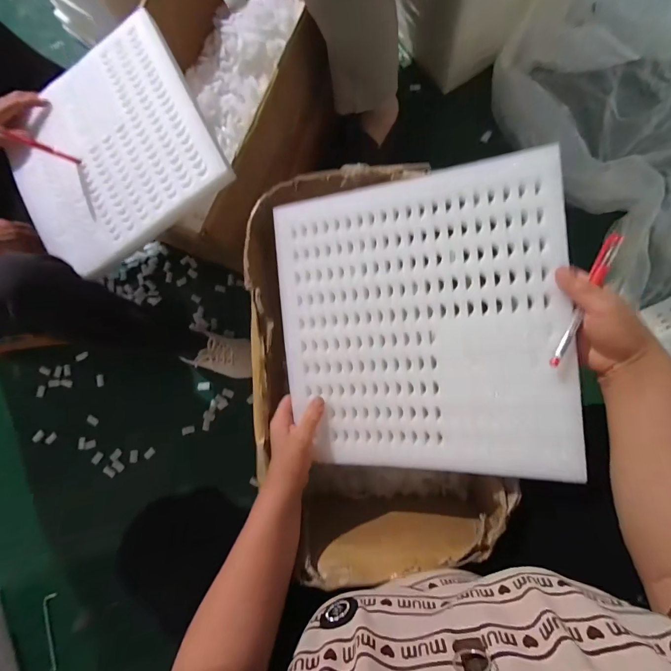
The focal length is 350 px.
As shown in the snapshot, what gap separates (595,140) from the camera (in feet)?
2.784

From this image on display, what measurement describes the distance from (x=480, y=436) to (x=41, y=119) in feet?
2.813

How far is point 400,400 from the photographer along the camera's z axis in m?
0.434

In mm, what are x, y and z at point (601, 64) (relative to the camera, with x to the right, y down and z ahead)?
(604, -615, 801)

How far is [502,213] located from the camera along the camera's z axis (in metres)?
0.383

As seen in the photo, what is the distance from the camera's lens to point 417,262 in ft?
1.370

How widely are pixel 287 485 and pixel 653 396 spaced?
39.3 cm

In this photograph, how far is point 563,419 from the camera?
0.362 m

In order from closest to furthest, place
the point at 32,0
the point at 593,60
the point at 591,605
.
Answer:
the point at 591,605 < the point at 593,60 < the point at 32,0

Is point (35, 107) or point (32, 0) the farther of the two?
point (32, 0)

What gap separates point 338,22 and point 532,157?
46.0cm

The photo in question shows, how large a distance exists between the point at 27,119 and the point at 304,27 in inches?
19.81

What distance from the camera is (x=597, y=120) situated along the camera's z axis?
2.757 ft

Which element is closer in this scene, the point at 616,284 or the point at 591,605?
the point at 591,605

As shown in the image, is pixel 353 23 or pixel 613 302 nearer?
pixel 613 302

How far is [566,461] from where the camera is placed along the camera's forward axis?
36.1 cm

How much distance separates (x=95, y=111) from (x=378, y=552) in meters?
0.803

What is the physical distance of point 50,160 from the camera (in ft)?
1.933

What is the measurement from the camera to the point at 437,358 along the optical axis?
0.416 metres

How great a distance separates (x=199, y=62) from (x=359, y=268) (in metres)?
0.665

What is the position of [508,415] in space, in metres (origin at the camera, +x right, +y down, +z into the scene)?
(0.191, 0.088, 0.388)

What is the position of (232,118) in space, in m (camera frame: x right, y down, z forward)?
(-0.219, -0.460, 0.747)

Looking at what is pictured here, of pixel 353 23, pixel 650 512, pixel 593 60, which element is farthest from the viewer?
pixel 593 60
